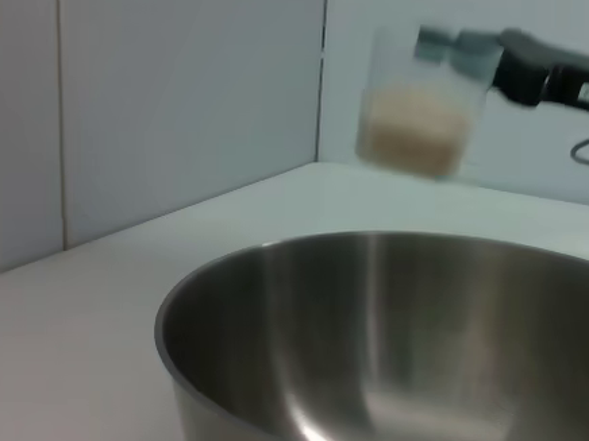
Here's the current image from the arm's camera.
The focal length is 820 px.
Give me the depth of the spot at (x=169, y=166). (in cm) Approx. 71.8 centimeters.
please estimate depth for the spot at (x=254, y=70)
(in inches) Approx. 31.6 inches.
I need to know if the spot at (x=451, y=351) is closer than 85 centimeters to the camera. Yes.
